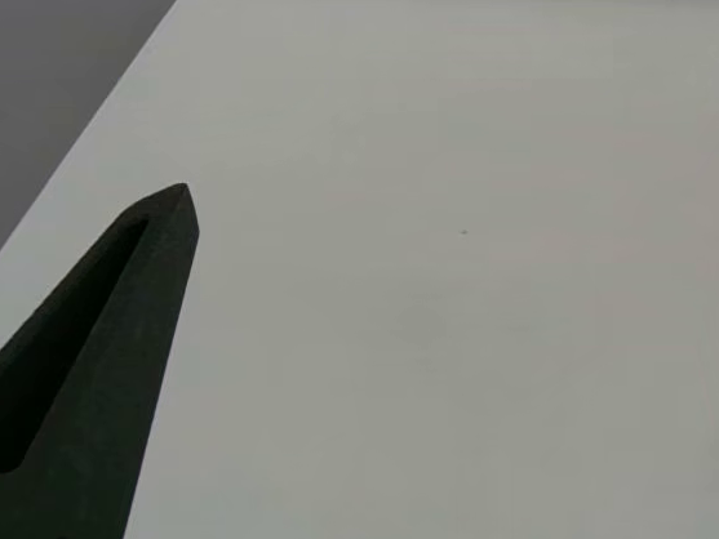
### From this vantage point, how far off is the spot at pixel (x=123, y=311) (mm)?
95 mm from the camera.

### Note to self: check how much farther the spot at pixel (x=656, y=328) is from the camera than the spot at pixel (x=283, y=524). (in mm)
Around 71 mm deeper.

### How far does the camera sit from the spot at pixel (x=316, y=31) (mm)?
I'd estimate 624 mm.

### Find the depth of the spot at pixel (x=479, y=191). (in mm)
I'd estimate 476 mm.

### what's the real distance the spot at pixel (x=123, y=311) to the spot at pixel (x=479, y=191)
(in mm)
roughly 396 mm

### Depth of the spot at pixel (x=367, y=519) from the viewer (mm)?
About 322 mm.

